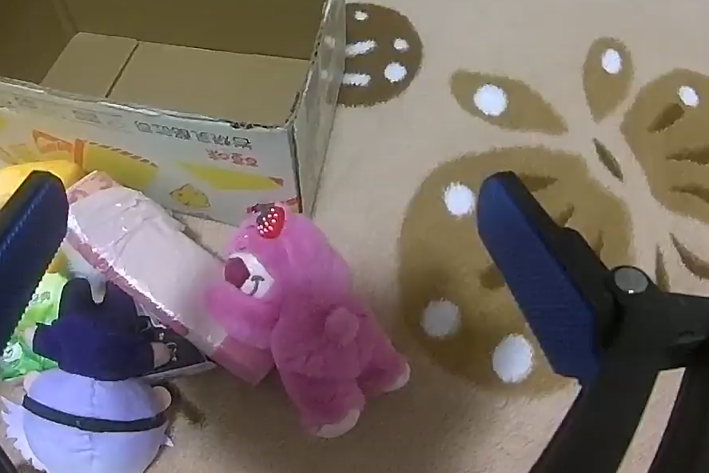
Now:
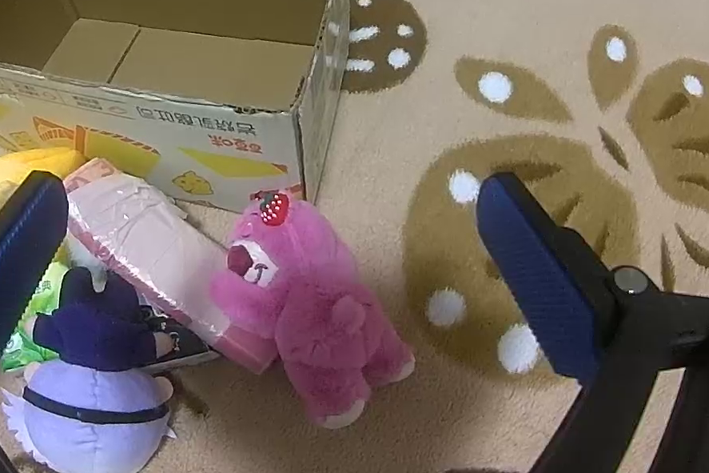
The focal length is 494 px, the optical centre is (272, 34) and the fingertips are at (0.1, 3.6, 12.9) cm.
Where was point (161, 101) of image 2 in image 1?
[159, 115]
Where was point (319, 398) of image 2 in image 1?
[313, 407]
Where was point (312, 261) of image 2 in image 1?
[307, 273]
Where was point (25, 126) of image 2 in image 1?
[24, 139]
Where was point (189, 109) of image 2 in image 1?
[187, 123]
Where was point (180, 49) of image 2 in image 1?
[177, 63]
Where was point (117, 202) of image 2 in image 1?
[116, 215]
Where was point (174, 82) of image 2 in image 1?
[172, 96]
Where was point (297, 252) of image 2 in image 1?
[292, 264]
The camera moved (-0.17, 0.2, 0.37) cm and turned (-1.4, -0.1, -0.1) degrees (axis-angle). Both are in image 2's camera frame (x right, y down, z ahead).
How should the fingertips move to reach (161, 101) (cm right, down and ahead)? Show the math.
Same point in image 1: (159, 115)
Lens distortion: small
With the camera's turn undone = (159, 115) rotated by (1.4, 0.1, 0.1) degrees = (160, 102)
Shift in x = 160 - 161 = -1 px, too small to triangulate
Depth by eye ≈ 21.0 cm
Right of the camera = (x - centre x) · depth / focal length = (161 - 272) · 21.0 / 494 = -4.7 cm
Down from the camera = (y - centre y) · depth / focal length = (101 - 34) · 21.0 / 494 = 2.8 cm
From the fingertips = (right, down, depth) - fingertips = (-4.7, 2.8, 21.0) - (0.1, 3.6, 12.9) = (-4.8, -0.8, 8.1) cm
Would closing now pinch that exact spot? no
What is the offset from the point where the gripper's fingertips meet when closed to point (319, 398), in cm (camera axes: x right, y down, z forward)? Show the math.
Same point in image 1: (313, 407)
Lens distortion: too large to triangulate
Depth by eye ≈ 16.9 cm
Right of the camera ≈ 2.0 cm
Down from the camera ≈ 15.6 cm
From the fingertips = (right, down, depth) - fingertips = (2.0, 15.6, 16.9) - (0.1, 3.6, 12.9) = (1.9, 12.0, 4.0) cm
Would closing now pinch that exact spot? no
